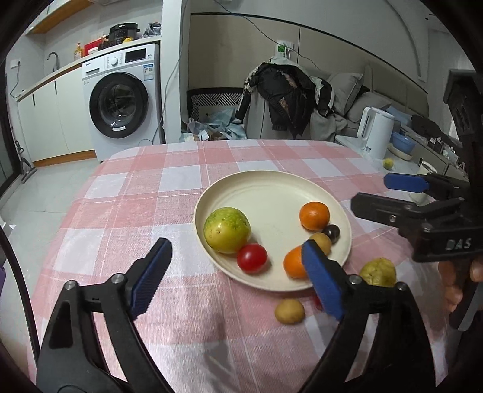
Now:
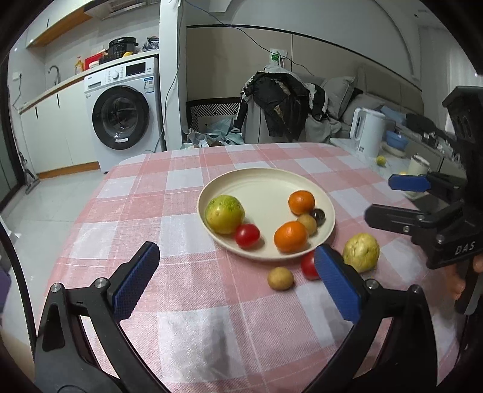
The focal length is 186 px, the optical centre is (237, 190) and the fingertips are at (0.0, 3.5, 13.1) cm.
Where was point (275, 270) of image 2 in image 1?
[284, 303]
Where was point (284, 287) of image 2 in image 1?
[293, 321]
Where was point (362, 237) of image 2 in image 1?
[381, 264]
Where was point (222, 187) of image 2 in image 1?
[224, 192]
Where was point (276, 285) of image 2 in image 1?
[284, 319]
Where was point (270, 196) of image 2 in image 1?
[279, 205]
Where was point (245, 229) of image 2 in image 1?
[251, 252]
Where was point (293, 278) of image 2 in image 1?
[304, 311]
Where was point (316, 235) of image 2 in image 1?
[329, 255]
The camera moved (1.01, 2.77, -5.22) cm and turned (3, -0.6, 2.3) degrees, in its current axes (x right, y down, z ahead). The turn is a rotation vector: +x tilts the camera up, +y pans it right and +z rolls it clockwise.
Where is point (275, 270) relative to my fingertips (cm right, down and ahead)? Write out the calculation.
In image 1: (284, 303)
Lens distortion: too large to triangulate
Estimated depth ≈ 21.1 cm
Right of the camera ≈ 4.8 cm
Down from the camera ≈ 9.9 cm
Offset = (right, down, depth) - fingertips = (4.8, 9.9, 21.1) - (0.0, 3.5, 13.1) = (4.8, 6.4, 8.0) cm
Between the fingers? no
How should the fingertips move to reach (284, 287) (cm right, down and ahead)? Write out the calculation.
In image 1: (293, 321)
Lens distortion: too large to triangulate
Estimated depth ≈ 19.9 cm
Right of the camera ≈ 5.8 cm
Down from the camera ≈ 11.8 cm
Offset = (right, down, depth) - fingertips = (5.8, 11.8, 19.9) - (0.0, 3.5, 13.1) = (5.8, 8.3, 6.8) cm
Between the fingers? no
